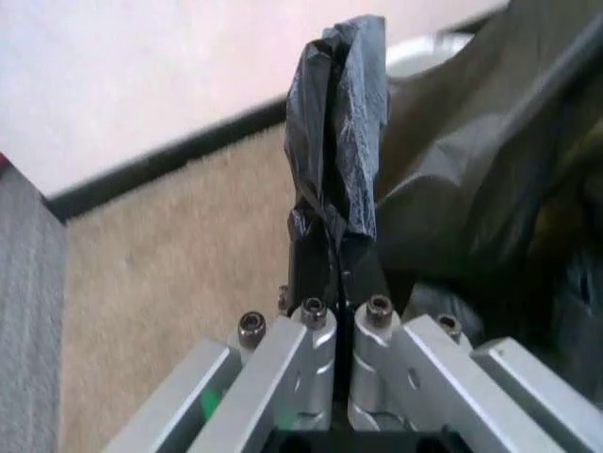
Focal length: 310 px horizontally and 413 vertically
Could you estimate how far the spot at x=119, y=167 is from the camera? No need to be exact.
Around 59 centimetres
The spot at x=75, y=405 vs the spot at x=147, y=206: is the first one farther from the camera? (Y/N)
N
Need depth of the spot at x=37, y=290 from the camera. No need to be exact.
Around 56 centimetres
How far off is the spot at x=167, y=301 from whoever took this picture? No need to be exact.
Around 52 centimetres
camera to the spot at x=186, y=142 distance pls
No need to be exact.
Around 61 centimetres
